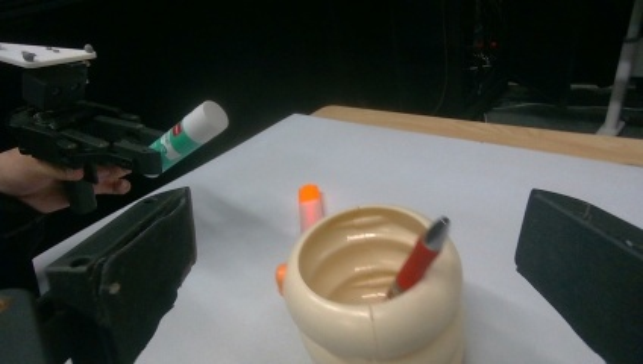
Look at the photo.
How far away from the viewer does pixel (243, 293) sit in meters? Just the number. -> 0.314
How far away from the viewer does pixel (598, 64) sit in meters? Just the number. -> 1.713
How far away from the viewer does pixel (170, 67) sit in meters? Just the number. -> 1.013
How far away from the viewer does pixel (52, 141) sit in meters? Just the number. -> 0.264
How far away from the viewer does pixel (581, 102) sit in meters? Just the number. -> 1.705
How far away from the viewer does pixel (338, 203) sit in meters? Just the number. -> 0.399
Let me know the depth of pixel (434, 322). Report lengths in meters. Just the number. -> 0.156
